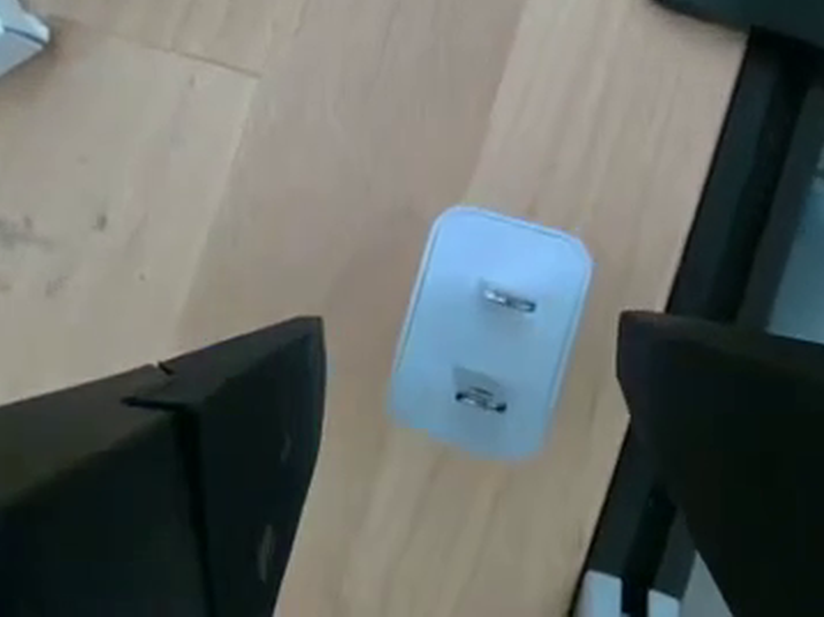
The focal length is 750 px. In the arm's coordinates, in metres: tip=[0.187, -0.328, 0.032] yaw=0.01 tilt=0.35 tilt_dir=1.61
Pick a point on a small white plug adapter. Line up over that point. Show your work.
Small white plug adapter: at (489, 334)
Spot straight below the gripper: (466, 340)
Offset right in the picture ≈ 0.003 m
Offset up in the picture ≈ 0.001 m
Picture right, in the arm's axes = (cos(yaw), sin(yaw)) = (cos(0.01), sin(0.01)) = (1.000, 0.010)
Picture up, in the arm's axes = (-sin(yaw), cos(yaw)) = (-0.010, 1.000)
Move = offset right · picture right + offset up · picture up = 0.003 · (1.000, 0.010) + 0.001 · (-0.010, 1.000) = (0.003, 0.001) m
Goal = tip + move = (0.187, -0.328) + (0.003, 0.001) = (0.190, -0.327) m
Distance to move = √(0.003² + 0.001²) = 0.003 m
Already lined up (within 0.02 m)? 0.003 < 0.02, so yes
